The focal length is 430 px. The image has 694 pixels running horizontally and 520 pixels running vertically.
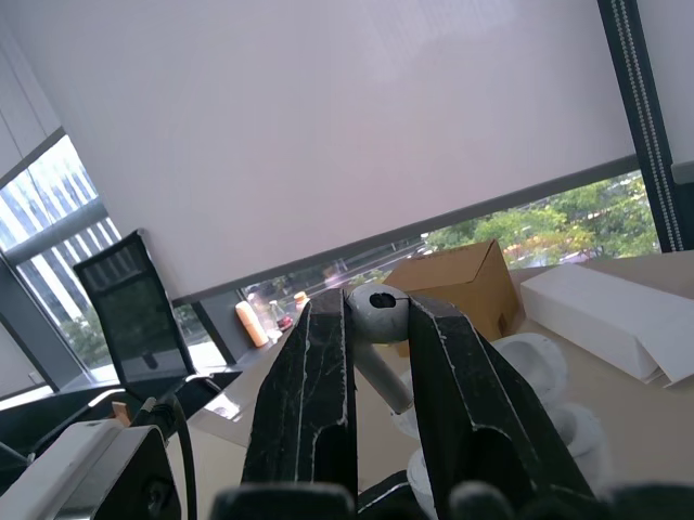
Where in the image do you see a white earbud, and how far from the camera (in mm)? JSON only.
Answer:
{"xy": [377, 310], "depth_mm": 95}

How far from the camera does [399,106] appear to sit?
2.604 feet

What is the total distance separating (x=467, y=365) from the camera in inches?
2.65

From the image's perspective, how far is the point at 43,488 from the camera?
0.108 m

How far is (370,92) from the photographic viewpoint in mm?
810

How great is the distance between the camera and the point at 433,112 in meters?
0.770

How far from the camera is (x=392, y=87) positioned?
787 millimetres

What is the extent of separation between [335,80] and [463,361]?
0.852 meters

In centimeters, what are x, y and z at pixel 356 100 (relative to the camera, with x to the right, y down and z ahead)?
(1.2, -31.4, 82.9)

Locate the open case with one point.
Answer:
(532, 366)

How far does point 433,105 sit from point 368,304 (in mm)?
743

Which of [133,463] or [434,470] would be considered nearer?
[434,470]

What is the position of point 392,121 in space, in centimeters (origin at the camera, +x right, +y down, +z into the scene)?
(8.1, -26.6, 81.4)

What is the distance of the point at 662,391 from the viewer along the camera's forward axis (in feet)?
0.956

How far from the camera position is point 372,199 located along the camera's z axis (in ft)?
2.988

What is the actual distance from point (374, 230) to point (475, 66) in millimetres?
382

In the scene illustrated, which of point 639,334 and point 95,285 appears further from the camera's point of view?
point 95,285

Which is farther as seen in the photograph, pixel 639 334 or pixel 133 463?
pixel 639 334

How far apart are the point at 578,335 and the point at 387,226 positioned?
57.0 centimetres
